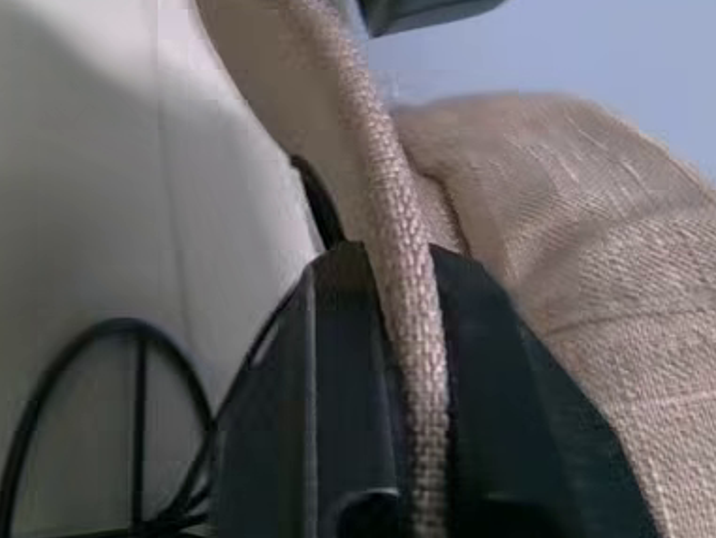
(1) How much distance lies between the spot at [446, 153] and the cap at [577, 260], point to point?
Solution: 0.04 m
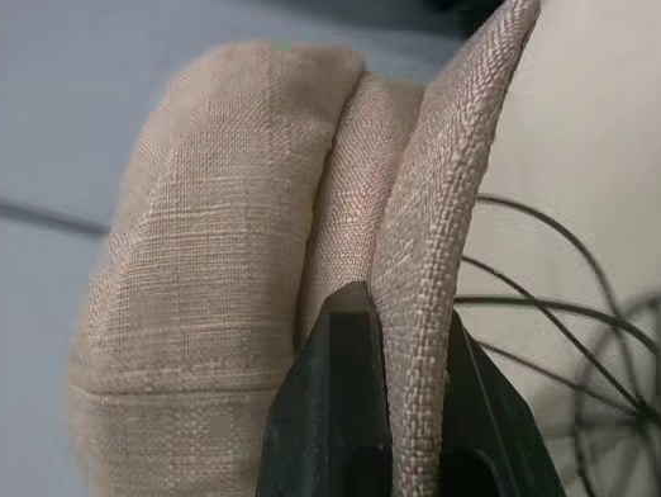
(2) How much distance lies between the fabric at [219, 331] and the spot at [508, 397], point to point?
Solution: 0.05 m
